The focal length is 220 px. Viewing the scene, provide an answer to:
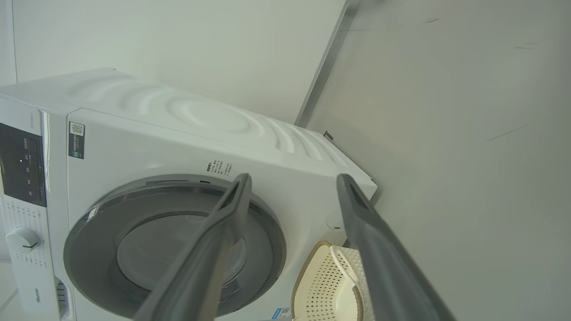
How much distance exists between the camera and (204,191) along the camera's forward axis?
420mm

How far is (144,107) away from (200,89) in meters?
0.471

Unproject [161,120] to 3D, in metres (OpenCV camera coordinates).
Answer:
(-0.258, -0.116, 0.459)

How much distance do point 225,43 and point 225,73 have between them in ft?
0.354

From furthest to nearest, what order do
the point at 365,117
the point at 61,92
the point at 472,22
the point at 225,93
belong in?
the point at 225,93 > the point at 365,117 > the point at 472,22 > the point at 61,92

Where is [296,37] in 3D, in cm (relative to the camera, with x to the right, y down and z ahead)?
(4.5, -56.5, 89.8)

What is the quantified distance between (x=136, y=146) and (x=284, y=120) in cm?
74.7

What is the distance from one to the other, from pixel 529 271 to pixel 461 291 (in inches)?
4.38

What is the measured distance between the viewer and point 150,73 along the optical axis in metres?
0.832

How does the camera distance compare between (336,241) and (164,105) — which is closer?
(164,105)

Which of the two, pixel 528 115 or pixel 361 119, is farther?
pixel 361 119

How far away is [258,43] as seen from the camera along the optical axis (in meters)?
0.873

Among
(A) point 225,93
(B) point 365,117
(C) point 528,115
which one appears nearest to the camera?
(C) point 528,115

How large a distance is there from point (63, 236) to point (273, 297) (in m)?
0.561

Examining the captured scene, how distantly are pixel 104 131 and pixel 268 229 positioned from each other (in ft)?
1.177

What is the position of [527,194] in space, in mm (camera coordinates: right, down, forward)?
(380, 31, 329)

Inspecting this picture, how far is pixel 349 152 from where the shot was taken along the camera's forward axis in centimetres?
78.9

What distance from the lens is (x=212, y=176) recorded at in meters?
0.452

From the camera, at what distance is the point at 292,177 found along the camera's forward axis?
1.646 feet

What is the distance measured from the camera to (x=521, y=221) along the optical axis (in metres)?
0.328

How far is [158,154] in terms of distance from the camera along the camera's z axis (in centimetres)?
40.8

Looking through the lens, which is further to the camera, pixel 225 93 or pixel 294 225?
pixel 225 93

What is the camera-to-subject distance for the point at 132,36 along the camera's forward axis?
764 millimetres
